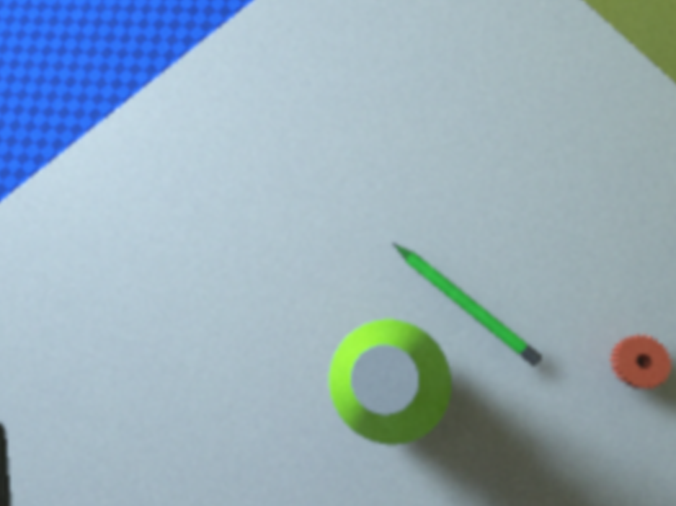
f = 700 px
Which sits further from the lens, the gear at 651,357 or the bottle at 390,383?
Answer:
The gear sits farther back.
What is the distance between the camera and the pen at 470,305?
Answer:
Looks like 489 millimetres.
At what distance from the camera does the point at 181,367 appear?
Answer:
514 millimetres or so.
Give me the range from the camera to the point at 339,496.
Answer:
486 millimetres from the camera.
